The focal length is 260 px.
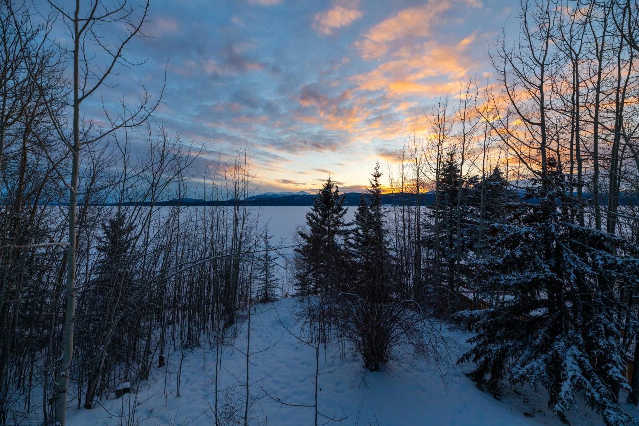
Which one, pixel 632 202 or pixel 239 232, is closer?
pixel 632 202

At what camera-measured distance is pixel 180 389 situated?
645 cm

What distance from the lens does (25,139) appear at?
364 centimetres

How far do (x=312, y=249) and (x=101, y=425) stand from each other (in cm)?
1130

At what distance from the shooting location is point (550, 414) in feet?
17.3

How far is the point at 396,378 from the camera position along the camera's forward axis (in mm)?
6023

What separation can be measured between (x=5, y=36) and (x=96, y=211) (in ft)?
12.2

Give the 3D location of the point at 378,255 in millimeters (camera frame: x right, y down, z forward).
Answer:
(1423, 1031, 6340)

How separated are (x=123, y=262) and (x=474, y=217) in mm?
16530

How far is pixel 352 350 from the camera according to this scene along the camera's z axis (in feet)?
24.4

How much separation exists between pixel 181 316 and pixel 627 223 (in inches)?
481

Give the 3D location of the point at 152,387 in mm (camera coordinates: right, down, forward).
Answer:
(-4182, 4362, 6531)

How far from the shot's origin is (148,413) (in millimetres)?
5484

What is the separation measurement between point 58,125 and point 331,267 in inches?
238

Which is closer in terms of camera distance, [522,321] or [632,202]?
[522,321]

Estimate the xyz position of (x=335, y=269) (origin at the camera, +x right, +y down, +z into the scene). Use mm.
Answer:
(412, 1483, 6812)

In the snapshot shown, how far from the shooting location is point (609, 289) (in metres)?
5.48

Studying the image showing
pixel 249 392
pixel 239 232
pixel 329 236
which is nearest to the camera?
pixel 249 392

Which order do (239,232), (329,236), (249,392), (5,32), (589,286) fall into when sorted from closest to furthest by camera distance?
(5,32) → (589,286) → (249,392) → (239,232) → (329,236)

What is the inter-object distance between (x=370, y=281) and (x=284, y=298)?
13.3m

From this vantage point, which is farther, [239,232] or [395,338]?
[239,232]

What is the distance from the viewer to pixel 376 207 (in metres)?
15.9

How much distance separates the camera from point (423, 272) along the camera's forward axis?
10773 mm
